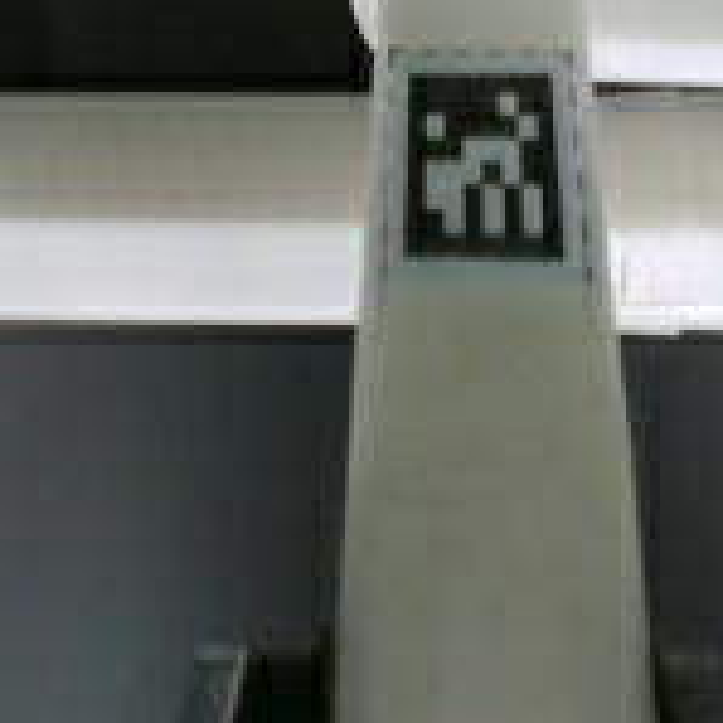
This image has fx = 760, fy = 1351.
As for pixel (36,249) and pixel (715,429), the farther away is pixel (715,429).
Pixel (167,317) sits 20.9 centimetres from the camera.
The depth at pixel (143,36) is 21.1 centimetres.
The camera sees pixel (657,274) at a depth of 18.5 centimetres.
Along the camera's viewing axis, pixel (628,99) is 19.6 centimetres out.
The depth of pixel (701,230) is 17.9 centimetres.
